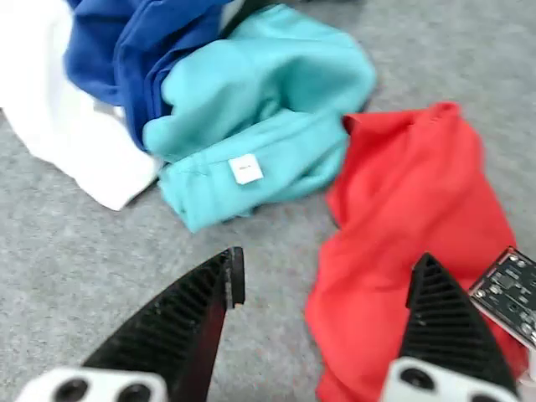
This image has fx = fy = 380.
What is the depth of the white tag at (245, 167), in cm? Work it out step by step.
True size: about 1.8 cm
Edge pixels: (241, 155), (250, 181)
Size in the image = sqrt((250 - 241)^2 + (181 - 155)^2) = 28 px
Distance = focal length * true size / size in the image = 380 * 1.8 / 28 = 24.4 cm
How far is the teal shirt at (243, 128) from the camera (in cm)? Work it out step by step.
True size: about 17.7 cm
Edge pixels: (159, 183), (362, 53)
Size in the image = sqrt((362 - 159)^2 + (183 - 53)^2) = 241 px
Distance = focal length * true size / size in the image = 380 * 17.7 / 241 = 27.9 cm
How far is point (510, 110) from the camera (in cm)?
30.0
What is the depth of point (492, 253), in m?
0.285
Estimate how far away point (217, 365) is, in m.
0.285
